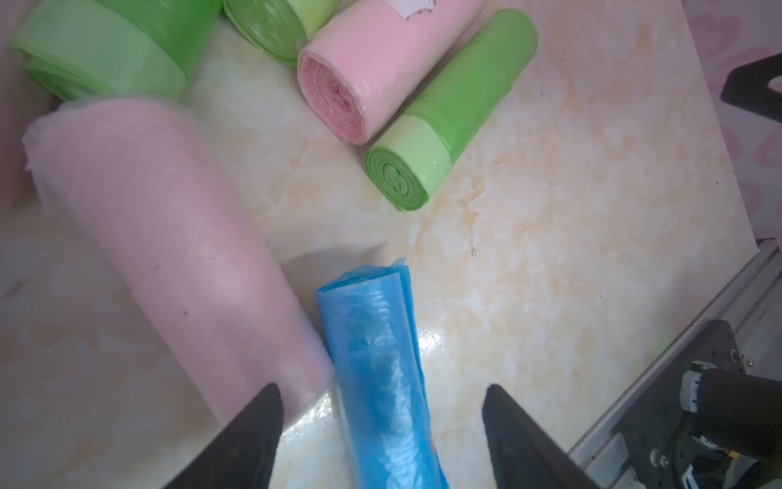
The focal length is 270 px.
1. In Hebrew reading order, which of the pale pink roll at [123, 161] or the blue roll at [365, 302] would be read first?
The blue roll
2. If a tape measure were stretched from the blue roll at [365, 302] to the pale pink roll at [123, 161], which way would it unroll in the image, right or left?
Left
